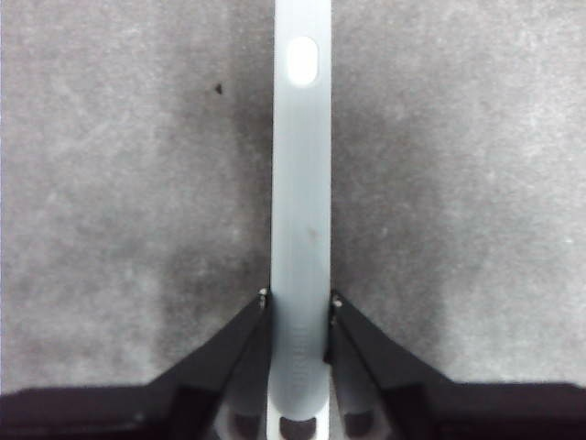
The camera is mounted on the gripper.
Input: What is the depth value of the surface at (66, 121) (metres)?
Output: 0.142m
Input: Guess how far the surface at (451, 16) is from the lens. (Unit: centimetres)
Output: 16.1cm
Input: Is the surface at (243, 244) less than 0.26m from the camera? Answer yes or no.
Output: yes
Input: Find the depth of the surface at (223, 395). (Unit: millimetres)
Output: 80mm
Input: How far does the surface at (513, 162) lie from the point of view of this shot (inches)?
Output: 6.0in
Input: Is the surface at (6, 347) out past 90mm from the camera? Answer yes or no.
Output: yes
